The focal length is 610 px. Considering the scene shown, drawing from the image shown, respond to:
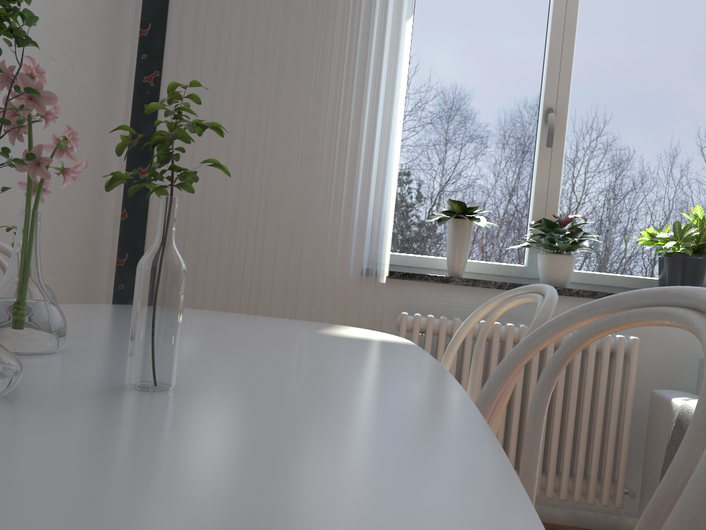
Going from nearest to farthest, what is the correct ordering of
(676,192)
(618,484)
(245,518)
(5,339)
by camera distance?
(245,518), (5,339), (618,484), (676,192)

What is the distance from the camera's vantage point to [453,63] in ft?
9.05

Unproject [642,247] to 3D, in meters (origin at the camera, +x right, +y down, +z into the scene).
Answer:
(1.26, -0.12, 2.66)

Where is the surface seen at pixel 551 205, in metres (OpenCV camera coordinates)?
(0.87, -0.31, 2.67)

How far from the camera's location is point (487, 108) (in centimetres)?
274

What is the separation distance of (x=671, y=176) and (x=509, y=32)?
95cm

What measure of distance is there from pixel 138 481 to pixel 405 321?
6.48 feet

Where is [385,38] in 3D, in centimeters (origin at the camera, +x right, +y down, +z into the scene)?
(13, -96, 248)

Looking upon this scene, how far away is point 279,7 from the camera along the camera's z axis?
2.51m

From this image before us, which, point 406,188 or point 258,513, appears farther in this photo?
point 406,188

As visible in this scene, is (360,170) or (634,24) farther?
(634,24)

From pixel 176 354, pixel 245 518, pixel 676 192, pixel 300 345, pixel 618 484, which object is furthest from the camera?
pixel 676 192

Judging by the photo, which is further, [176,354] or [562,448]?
[562,448]

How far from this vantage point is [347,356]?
963 mm

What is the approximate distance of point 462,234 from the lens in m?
2.49

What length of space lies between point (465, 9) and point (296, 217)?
48.9 inches

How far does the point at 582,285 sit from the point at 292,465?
8.16ft

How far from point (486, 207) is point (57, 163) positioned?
1.75 meters

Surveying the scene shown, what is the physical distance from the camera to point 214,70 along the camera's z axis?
253 centimetres

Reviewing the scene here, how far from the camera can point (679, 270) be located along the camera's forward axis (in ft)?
7.90

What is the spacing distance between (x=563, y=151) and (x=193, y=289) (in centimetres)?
169

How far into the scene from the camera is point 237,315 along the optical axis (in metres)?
1.51

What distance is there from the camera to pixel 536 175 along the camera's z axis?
2676mm
